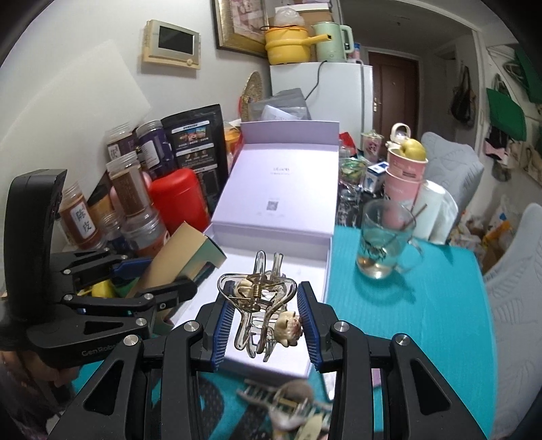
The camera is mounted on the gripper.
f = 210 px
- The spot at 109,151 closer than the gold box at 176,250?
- no
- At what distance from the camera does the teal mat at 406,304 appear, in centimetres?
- It's about 25.7 centimetres away.
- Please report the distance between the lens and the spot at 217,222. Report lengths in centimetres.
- 38.0 centimetres or so.
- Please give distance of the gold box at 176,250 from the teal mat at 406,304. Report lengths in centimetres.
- Around 32.4 centimetres, point to point.
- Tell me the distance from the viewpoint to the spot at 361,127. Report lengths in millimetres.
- Roughly 844 millimetres from the viewpoint.
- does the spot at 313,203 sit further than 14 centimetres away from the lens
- yes
